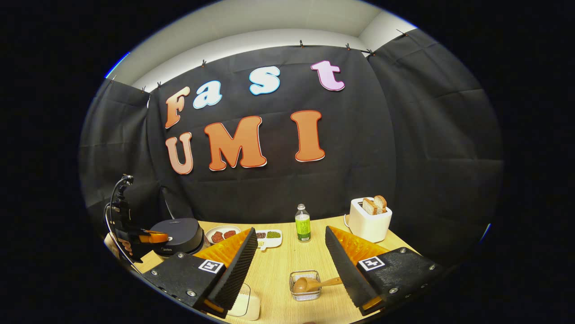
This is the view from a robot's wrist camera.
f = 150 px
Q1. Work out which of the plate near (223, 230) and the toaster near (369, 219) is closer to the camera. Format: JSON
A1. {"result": "toaster"}

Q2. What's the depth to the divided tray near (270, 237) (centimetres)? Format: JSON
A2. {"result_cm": 59.0}

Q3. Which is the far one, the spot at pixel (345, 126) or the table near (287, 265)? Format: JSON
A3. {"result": "spot at pixel (345, 126)"}

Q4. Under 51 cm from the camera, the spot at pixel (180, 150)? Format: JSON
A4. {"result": false}

